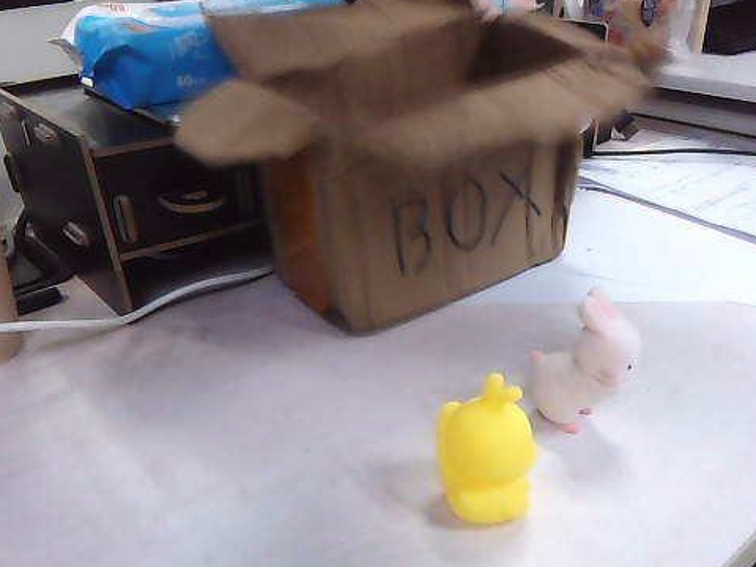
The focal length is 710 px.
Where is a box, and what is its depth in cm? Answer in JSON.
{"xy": [413, 122], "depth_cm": 35.5}
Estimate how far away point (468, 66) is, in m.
0.51
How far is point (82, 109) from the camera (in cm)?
47.2
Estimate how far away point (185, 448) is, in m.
0.35
